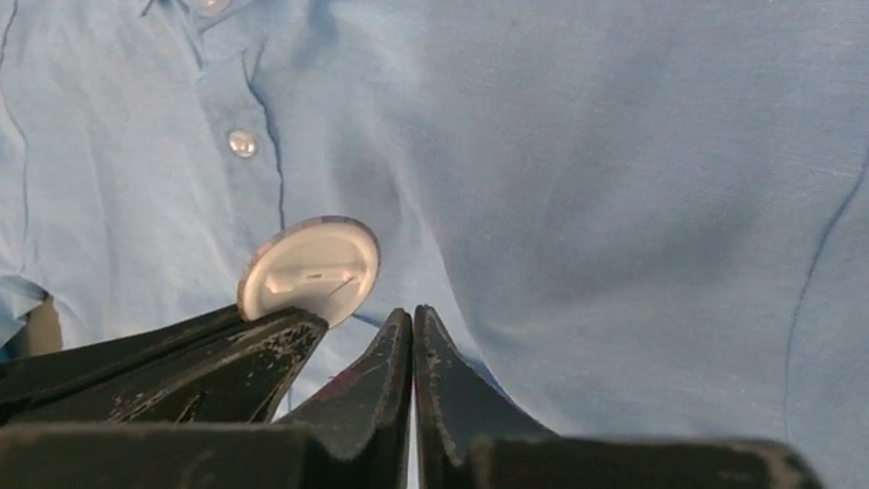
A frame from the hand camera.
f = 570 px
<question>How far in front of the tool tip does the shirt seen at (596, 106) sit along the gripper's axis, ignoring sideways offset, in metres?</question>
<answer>0.034 metres</answer>
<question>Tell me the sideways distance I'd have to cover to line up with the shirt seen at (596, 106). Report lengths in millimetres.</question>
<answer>45 millimetres right</answer>
